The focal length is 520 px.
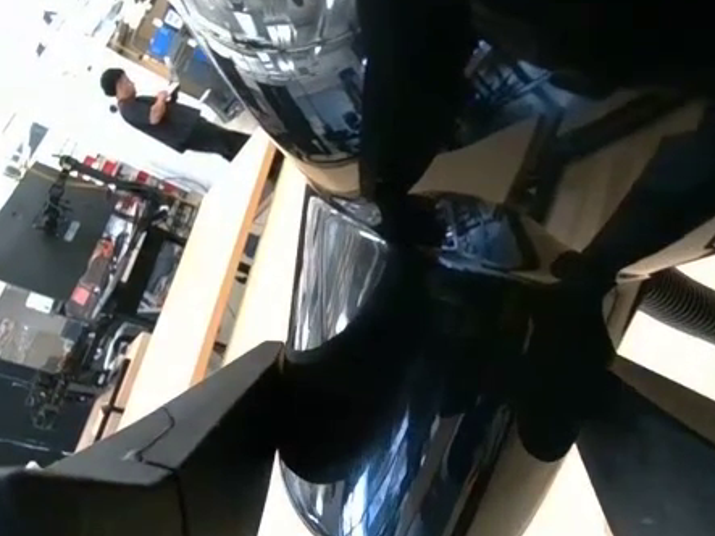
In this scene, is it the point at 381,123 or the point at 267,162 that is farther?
the point at 267,162

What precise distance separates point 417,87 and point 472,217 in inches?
0.75

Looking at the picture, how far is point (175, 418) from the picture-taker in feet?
0.233

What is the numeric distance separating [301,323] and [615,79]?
5.9 cm

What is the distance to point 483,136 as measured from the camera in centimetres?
6.2

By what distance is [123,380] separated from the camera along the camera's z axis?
2.158 m

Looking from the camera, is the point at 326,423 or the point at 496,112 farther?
the point at 326,423

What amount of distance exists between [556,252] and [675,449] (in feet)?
0.101

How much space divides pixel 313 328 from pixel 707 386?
1.077ft

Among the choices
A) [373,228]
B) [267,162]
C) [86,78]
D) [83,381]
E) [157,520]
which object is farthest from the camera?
[86,78]

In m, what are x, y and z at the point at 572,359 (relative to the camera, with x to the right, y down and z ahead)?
(0.033, 0.014, 0.080)

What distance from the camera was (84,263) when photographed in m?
2.730

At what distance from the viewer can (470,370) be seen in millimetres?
77

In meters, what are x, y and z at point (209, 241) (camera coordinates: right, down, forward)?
(-0.491, -0.088, 1.756)

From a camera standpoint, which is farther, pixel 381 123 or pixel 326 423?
pixel 326 423

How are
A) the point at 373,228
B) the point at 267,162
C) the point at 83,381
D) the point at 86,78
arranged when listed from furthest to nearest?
the point at 86,78 → the point at 83,381 → the point at 267,162 → the point at 373,228

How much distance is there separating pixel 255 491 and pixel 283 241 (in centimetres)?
113.8

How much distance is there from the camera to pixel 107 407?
7.066 feet

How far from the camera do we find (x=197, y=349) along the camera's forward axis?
1294 millimetres

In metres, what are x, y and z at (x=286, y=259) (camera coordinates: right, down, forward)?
(-0.153, -0.019, 1.143)

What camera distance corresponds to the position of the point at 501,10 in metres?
0.052

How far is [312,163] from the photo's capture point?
0.244 feet

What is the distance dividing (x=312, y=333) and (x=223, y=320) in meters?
1.294
